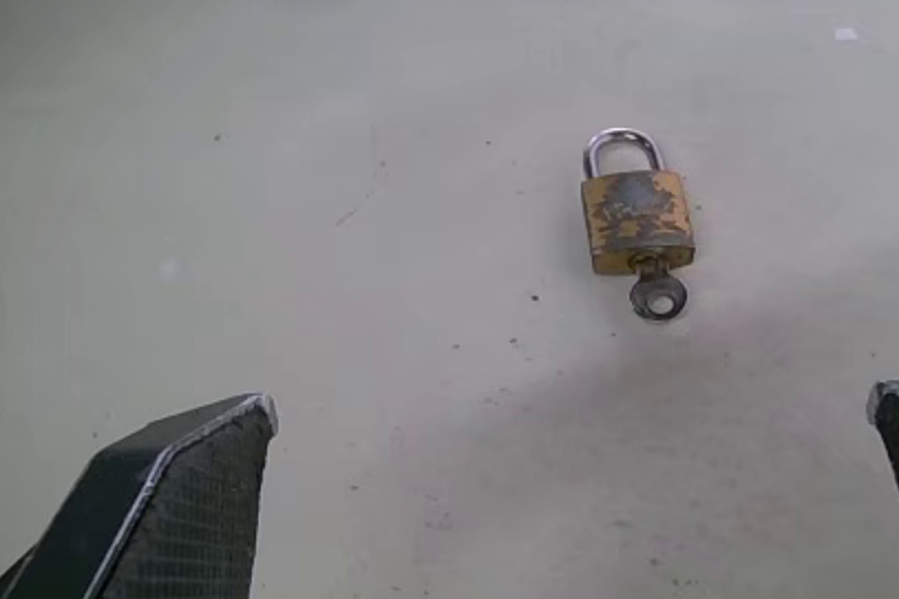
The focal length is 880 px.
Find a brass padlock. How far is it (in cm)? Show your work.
Pixel: (637, 211)
Edge pixels: (589, 232), (687, 216)
Apparent size = sqrt((687 - 589)^2 + (232 - 216)^2) = 99 px
Actual size: about 2.3 cm
Depth = focal length * actual size / apparent size = 880 * 2.3 / 99 = 20.4 cm
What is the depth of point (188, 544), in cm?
7.5
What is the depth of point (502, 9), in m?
0.246
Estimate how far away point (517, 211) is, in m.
0.209
